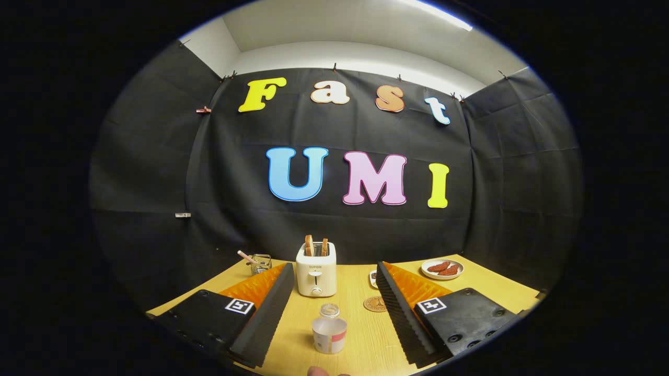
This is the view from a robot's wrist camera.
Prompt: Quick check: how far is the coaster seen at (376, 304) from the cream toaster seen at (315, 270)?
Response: Approximately 8.3 inches.

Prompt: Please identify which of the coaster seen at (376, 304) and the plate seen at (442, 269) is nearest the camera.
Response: Pretty sure it's the coaster.

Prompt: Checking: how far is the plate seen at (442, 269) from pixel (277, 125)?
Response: Roughly 44.1 inches in a straight line.

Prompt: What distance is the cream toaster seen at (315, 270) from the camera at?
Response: I'd say 17.2 inches.

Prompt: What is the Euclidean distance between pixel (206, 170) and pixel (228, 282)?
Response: About 26.6 inches.

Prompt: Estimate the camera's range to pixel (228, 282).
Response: About 17.3 inches.

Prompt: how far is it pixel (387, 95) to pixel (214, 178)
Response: The distance is about 46.4 inches.

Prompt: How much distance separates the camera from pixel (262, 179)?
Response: That's 30.4 inches.

